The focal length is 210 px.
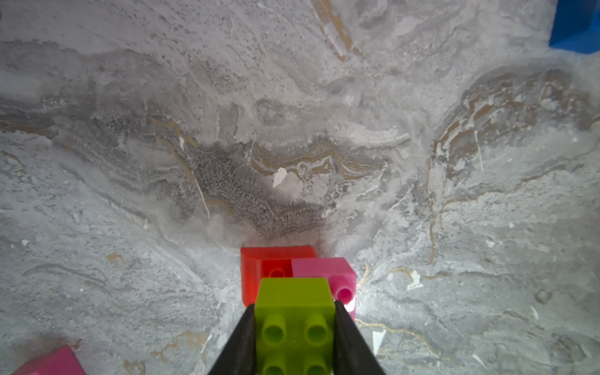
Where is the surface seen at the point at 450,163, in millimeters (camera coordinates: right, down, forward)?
(104, -18, 140)

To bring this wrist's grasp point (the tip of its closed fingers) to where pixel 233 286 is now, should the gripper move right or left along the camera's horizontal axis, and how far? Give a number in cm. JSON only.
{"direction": "left", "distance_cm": 4.0}

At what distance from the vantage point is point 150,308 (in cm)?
13.6

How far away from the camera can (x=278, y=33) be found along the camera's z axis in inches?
4.84

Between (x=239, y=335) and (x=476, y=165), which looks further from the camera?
(x=476, y=165)

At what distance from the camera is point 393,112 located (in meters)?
0.133

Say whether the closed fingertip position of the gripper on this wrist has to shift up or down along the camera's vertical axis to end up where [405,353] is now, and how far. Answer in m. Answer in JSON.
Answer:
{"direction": "down", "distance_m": 0.060}

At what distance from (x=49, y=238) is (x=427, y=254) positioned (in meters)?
0.242

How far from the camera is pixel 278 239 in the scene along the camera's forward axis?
137mm

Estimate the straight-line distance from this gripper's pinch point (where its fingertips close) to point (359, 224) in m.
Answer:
0.069

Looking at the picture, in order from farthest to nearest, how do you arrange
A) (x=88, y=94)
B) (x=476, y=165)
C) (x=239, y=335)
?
(x=476, y=165) → (x=88, y=94) → (x=239, y=335)

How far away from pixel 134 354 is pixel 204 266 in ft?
0.243

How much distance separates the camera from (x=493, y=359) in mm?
160

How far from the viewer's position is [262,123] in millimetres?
128

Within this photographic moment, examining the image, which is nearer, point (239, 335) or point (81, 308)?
point (239, 335)

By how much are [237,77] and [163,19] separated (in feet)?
0.159

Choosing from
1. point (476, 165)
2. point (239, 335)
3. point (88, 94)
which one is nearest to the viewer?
point (239, 335)

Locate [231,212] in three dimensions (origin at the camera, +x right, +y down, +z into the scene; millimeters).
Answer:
(-40, 12, 133)

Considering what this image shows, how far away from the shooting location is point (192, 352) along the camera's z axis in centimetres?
14.1

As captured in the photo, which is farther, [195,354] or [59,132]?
[195,354]

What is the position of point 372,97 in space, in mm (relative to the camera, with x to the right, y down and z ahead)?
(49, -55, 131)

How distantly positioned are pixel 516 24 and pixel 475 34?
0.090 ft

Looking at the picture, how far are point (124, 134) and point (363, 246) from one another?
162 millimetres

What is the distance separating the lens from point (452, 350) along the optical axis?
0.514ft

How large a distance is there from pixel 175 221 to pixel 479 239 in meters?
0.206

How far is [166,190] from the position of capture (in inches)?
5.06

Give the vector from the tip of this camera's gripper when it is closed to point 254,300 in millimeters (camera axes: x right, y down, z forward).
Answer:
(-23, 8, 26)
